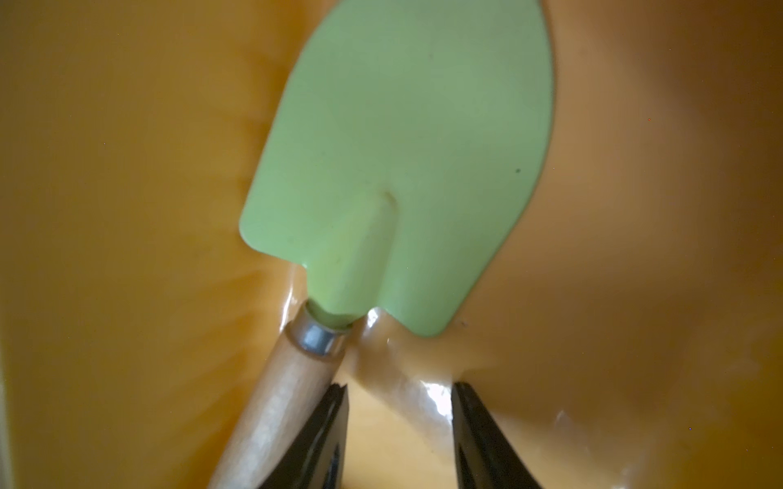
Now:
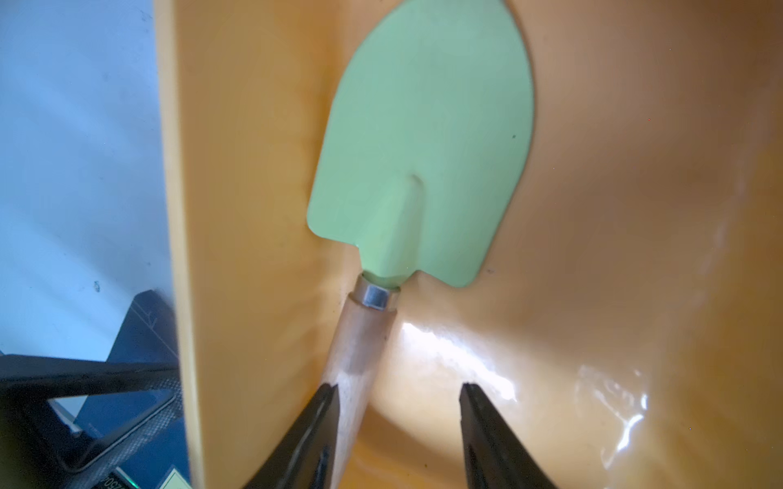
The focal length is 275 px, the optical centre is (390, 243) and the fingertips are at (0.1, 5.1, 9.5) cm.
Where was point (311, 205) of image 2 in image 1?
[247, 208]
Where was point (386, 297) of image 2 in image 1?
[331, 339]
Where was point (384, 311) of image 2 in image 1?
[326, 357]
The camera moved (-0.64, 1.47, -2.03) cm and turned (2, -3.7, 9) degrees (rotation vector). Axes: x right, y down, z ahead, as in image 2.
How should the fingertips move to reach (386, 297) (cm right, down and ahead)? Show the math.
Same point in image 1: (331, 339)
Lens distortion: small
With the camera's turn undone = (331, 339) rotated by (-2, 3.7, -9) degrees = (365, 356)
Shift in y = 356 - 297 = 59 px
Pixels from centre = 356 - 243 = 113 px
Depth = (focal length · move down - pixels from centre · move ahead) / shift = (275 · 1.47 - 113 · (-2.03)) / 59 = (404.25 - (-229.39)) / 59 = 633.64 / 59 = 10.7 cm
Right of the camera ≈ -0.1 cm
Down from the camera ≈ 1.9 cm
From the fingertips = (right, down, depth) - fingertips = (-0.1, 1.9, 10.7) - (0.1, 5.1, 9.5) = (-0.2, -3.2, 1.2) cm
Between the fingers? no
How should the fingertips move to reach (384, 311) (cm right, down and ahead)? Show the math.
Same point in image 1: (326, 357)
Lens distortion: small
With the camera's turn undone = (326, 357) rotated by (-2, 3.7, -9) degrees = (363, 374)
Shift in y = 374 - 311 = 63 px
Pixels from centre = 374 - 243 = 131 px
Depth = (focal length · move down - pixels from centre · move ahead) / shift = (275 · 1.47 - 131 · (-2.03)) / 63 = (404.25 - (-265.93)) / 63 = 670.18 / 63 = 10.6 cm
Right of the camera = (x - centre x) · depth / focal length = (384 - 390) · 10.6 / 275 = -0.2 cm
Down from the camera = (y - centre y) · depth / focal length = (311 - 243) · 10.6 / 275 = 2.6 cm
From the fingertips = (right, down, depth) - fingertips = (-0.2, 2.6, 10.6) - (0.1, 5.1, 9.5) = (-0.3, -2.5, 1.1) cm
Between the fingers? no
